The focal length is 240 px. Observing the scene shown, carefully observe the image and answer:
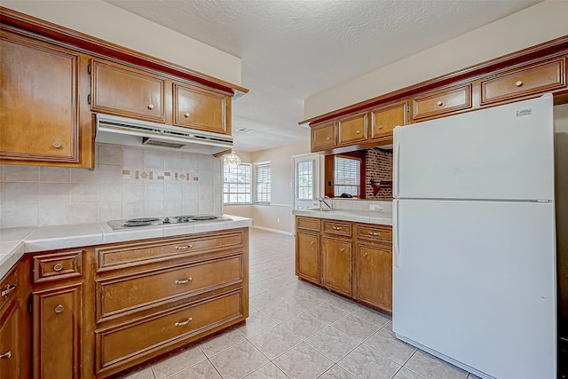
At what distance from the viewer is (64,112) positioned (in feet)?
5.18

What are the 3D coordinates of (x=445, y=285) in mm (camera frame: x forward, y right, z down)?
(1664, 1132, 670)

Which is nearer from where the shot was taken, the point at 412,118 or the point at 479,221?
the point at 479,221

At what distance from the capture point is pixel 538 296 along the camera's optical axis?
1.34 m

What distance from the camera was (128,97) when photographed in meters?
1.80

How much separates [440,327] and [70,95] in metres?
3.01

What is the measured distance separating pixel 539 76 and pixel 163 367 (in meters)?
3.34

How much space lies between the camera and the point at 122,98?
1.77 metres

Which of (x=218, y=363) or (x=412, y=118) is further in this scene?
(x=412, y=118)

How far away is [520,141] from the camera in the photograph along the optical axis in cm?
141

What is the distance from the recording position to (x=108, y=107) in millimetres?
1720

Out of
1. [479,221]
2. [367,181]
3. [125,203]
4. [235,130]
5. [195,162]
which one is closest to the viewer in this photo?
[479,221]

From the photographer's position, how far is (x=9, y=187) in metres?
1.63

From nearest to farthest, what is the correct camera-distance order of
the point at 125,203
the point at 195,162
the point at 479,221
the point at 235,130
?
the point at 479,221, the point at 125,203, the point at 195,162, the point at 235,130

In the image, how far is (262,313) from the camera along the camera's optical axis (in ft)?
7.84

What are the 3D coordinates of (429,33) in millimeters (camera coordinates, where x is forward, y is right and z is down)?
(2027, 1243, -1329)

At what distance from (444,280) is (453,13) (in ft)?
6.47

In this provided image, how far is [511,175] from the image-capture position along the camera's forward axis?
1.43 meters

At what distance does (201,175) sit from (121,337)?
1.49m

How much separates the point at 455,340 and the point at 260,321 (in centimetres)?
154

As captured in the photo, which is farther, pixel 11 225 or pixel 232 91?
pixel 232 91

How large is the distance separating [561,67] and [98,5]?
323 centimetres

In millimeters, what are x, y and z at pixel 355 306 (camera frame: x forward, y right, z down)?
(2557, 767, 1257)
